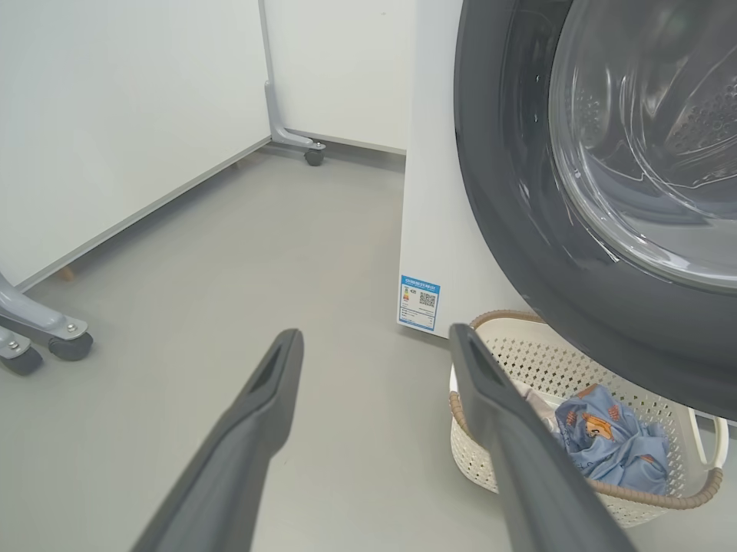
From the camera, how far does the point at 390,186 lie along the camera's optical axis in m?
1.171

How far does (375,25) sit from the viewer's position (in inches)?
39.93

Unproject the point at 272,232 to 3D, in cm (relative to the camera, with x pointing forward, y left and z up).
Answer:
(96.8, 24.4, 11.1)

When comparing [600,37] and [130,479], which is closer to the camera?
[600,37]

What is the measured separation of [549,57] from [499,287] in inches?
11.37

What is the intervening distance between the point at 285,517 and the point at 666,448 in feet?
1.535

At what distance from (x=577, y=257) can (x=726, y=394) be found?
0.213m

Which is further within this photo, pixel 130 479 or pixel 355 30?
pixel 355 30

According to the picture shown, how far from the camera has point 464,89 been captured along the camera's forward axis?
39.8cm

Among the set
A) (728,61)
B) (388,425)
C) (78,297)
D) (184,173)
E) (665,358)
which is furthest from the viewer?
(184,173)

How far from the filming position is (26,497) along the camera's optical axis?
46.8 cm

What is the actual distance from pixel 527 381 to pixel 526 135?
1.187 ft

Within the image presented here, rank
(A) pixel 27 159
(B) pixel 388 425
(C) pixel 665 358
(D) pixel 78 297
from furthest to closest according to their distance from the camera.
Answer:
(D) pixel 78 297 → (A) pixel 27 159 → (B) pixel 388 425 → (C) pixel 665 358

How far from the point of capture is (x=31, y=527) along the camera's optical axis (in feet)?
1.448

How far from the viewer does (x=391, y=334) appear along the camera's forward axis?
702mm

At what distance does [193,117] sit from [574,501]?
112.1 centimetres

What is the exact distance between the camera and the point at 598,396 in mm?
498

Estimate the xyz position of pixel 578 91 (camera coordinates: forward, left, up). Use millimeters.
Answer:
(394, -219, 193)

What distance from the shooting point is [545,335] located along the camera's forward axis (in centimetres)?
53.8

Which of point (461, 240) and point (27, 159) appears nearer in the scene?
point (461, 240)

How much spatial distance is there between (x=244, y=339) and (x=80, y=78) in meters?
0.583

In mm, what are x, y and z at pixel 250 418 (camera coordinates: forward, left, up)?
(81, 26, -31)

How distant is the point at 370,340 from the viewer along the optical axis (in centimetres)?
68.9
